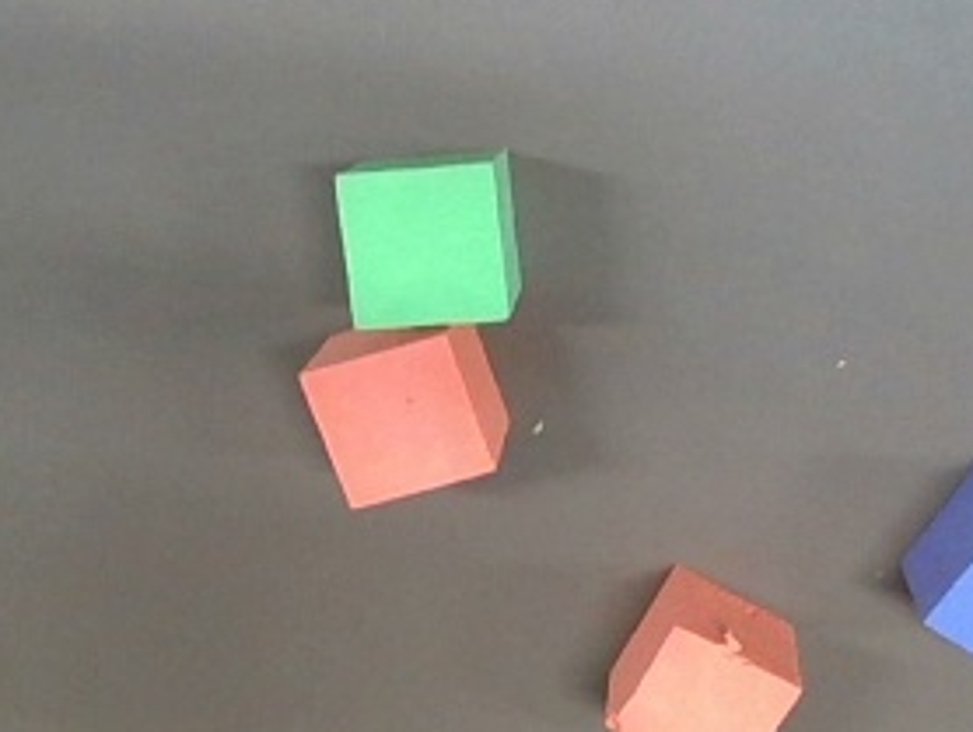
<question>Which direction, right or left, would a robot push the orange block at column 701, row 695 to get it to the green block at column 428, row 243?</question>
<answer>left</answer>
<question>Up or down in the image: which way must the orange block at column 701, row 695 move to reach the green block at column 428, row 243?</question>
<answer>up</answer>
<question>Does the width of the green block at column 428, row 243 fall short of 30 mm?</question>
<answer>No.</answer>
